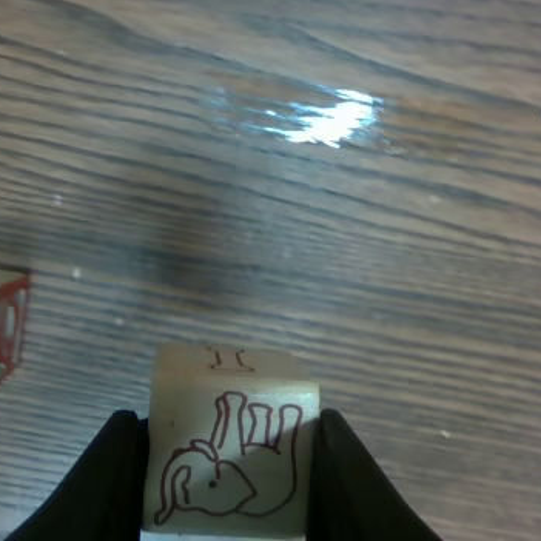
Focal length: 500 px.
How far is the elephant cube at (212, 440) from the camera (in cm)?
8.0
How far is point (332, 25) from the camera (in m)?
0.151
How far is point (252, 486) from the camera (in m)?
0.081
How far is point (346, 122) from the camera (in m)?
0.153
